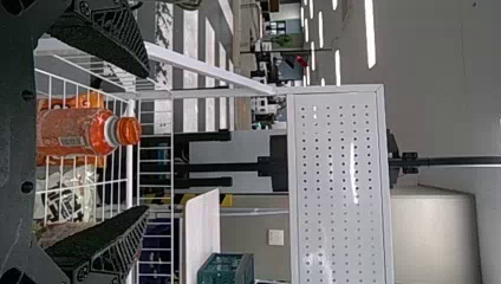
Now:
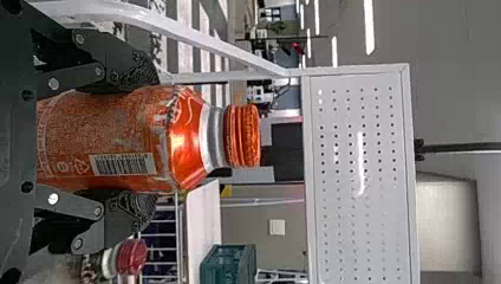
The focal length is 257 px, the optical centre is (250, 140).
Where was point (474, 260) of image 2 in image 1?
[473, 276]
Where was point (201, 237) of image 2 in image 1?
[199, 244]
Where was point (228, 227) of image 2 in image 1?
[227, 236]
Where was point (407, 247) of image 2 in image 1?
[381, 252]
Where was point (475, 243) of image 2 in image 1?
[475, 257]
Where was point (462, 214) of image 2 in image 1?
[461, 228]
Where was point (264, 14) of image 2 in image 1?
[269, 27]
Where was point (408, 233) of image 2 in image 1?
[383, 239]
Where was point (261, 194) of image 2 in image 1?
[261, 204]
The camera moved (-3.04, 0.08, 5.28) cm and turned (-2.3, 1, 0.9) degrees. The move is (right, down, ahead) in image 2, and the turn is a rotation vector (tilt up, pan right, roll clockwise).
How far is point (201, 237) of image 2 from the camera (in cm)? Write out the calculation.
Match in image 1: (199, 244)
Lens distortion: small
Without the rotation = (199, 244) rotated by (2.3, -1, -0.9) degrees = (197, 233)
Shift in x = 197 − 201 = -4 px, too small to triangulate
Depth ≈ 131.3 cm
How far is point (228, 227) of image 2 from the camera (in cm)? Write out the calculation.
Match in image 1: (227, 236)
Lens distortion: small
Without the rotation = (227, 236) rotated by (2.3, -1, -0.9) degrees = (224, 225)
Shift in x = 224 − 228 = -4 px, too small to triangulate
Depth ≈ 212.2 cm
